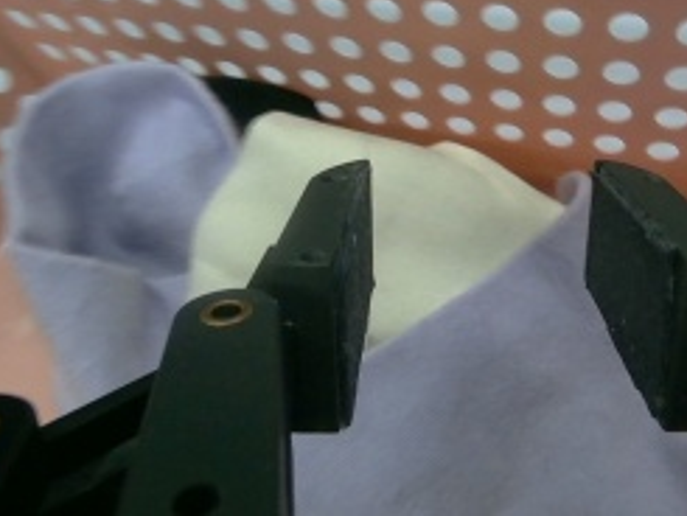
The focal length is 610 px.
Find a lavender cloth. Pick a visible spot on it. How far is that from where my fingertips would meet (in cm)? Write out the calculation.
Where the fingertips would meet: at (481, 214), depth ≈ 11.2 cm
Lavender cloth: at (121, 150), depth ≈ 17.2 cm
Forward = object depth - fingertip depth = 17.2 - 11.2 = 6.0 cm
Right of the fingertips ≈ -9.7 cm
Down from the fingertips ≈ -1.5 cm
Total distance = √(forward² + right² + down²) = √(6.0² + (-9.7)² + (-1.5)²) = 11.5 cm
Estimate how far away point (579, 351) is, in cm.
14.4
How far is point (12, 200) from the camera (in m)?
0.135
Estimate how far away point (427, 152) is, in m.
0.155
